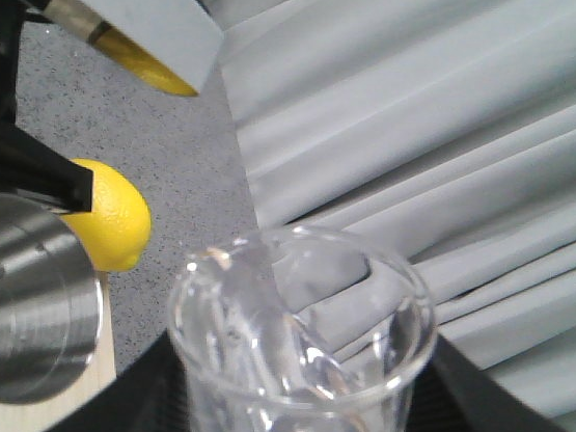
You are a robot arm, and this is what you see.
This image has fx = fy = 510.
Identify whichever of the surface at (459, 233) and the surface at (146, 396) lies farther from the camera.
surface at (459, 233)
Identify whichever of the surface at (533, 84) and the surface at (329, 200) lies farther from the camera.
surface at (329, 200)
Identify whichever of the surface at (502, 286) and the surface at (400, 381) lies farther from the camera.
surface at (502, 286)
